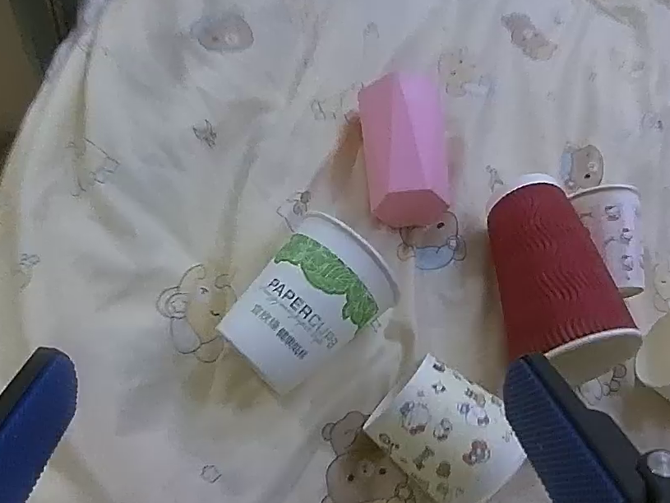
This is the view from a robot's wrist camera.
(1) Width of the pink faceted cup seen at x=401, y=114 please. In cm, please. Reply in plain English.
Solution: The pink faceted cup seen at x=401, y=114 is approximately 5.7 cm in width.
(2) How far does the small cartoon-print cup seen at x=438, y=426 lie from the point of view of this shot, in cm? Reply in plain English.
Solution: The small cartoon-print cup seen at x=438, y=426 has a depth from the camera of 21.8 cm.
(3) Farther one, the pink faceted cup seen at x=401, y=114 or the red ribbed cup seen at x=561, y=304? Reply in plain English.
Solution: Measured from the camera, the farther of the pink faceted cup seen at x=401, y=114 and the red ribbed cup seen at x=561, y=304 is the pink faceted cup.
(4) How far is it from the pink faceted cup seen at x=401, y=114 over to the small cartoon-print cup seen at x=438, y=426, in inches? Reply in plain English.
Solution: Taking depth into account, the pink faceted cup seen at x=401, y=114 and the small cartoon-print cup seen at x=438, y=426 are 8.1 in apart.
